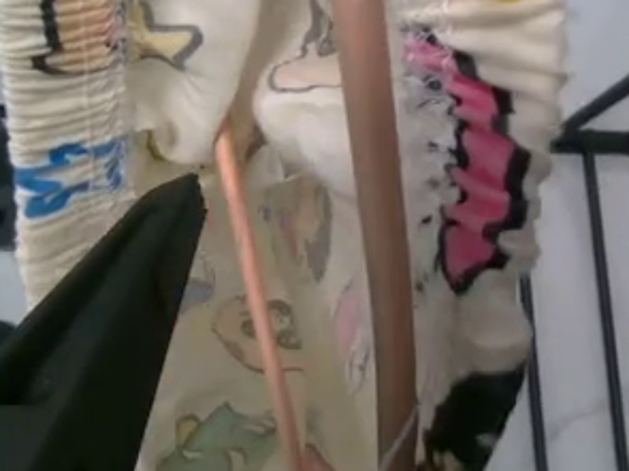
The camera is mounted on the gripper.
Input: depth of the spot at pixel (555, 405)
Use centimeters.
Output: 105.7 cm
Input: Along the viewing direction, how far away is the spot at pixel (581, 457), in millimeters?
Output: 1048 mm
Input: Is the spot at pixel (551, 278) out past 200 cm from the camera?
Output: no
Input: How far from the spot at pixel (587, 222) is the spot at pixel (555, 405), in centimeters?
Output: 30.6 cm
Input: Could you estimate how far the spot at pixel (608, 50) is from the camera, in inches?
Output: 46.3 in
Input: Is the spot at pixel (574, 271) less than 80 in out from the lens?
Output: yes
